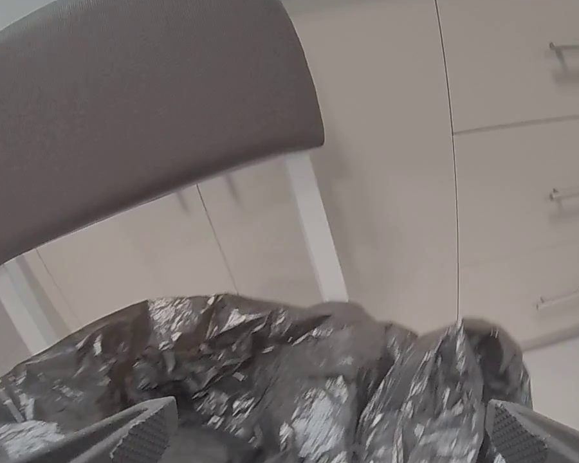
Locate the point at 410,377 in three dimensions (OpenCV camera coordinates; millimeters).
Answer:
(70, 87, 178)

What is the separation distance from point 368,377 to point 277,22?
0.958 feet

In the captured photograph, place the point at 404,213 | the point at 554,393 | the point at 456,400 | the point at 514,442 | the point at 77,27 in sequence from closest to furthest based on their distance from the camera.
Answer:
1. the point at 514,442
2. the point at 456,400
3. the point at 77,27
4. the point at 404,213
5. the point at 554,393

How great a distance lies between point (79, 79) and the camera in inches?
9.43

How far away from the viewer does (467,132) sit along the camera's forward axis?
41.8 cm

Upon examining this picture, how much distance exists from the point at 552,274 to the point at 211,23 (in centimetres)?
65.5

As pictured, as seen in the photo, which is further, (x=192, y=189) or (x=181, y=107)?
(x=192, y=189)

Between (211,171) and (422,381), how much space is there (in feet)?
0.779

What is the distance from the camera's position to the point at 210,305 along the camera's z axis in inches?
11.08

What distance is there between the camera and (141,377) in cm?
21.8

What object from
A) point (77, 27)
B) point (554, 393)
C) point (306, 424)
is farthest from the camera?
point (554, 393)

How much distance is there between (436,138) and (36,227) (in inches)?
18.78

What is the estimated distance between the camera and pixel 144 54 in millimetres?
248

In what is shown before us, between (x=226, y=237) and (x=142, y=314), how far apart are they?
258 millimetres

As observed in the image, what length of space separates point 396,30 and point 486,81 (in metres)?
0.142

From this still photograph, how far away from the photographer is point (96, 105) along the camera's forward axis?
25.0 centimetres

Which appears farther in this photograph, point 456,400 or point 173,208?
point 173,208

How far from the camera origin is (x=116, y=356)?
0.707 feet

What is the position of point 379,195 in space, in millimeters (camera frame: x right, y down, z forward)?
(130, -53, 470)

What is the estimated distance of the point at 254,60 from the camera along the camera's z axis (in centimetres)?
27.0

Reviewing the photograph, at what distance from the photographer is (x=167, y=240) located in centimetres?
52.7

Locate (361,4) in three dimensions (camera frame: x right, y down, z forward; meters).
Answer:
(0.084, -0.285, 0.363)

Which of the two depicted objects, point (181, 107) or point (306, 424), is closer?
point (306, 424)
